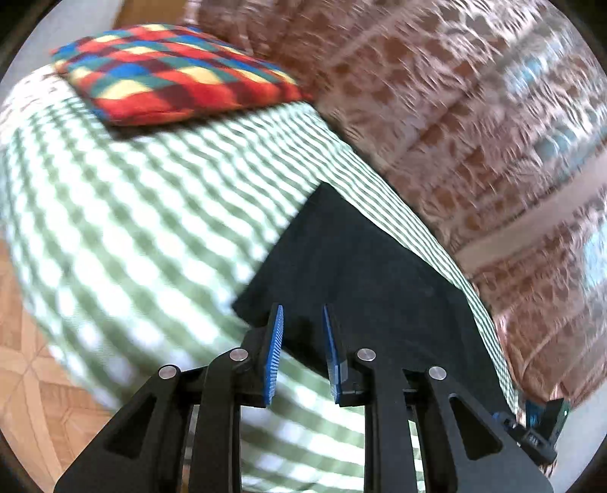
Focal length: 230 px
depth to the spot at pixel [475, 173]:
38.2 centimetres
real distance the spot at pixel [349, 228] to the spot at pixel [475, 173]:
36.3 centimetres
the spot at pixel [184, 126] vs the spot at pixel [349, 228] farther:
the spot at pixel [349, 228]
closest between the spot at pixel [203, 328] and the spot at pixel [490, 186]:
the spot at pixel [203, 328]
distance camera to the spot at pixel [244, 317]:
15.5 centimetres
